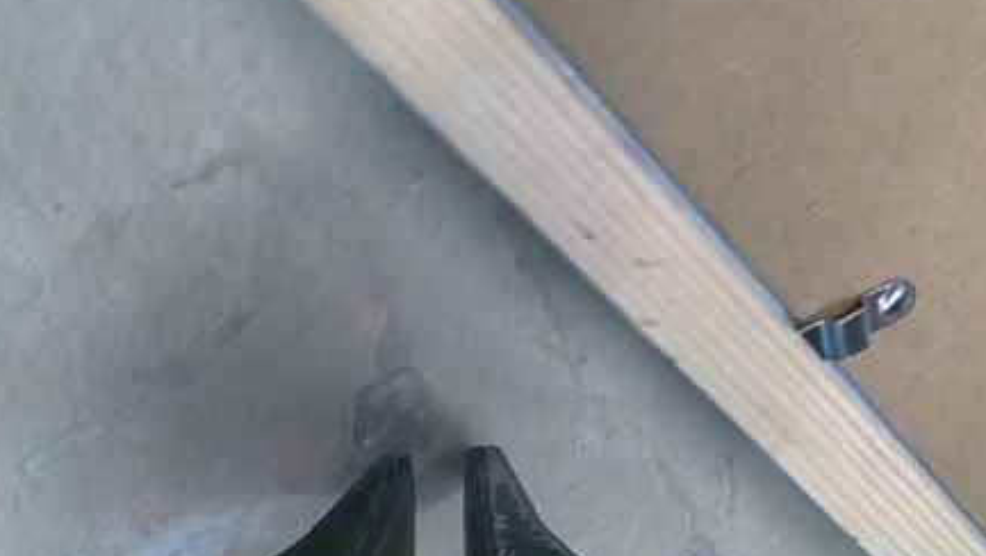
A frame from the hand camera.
<question>Along the gripper's forward direction, how far do the fingertips have left to the small metal clip located at (843, 329)? Give it in centimetres. Digits only.</question>
<answer>1.3</answer>
<question>Is the small metal clip located at (843, 329) within 5 cm of the gripper's line of approach? True or false?</question>
<answer>False</answer>
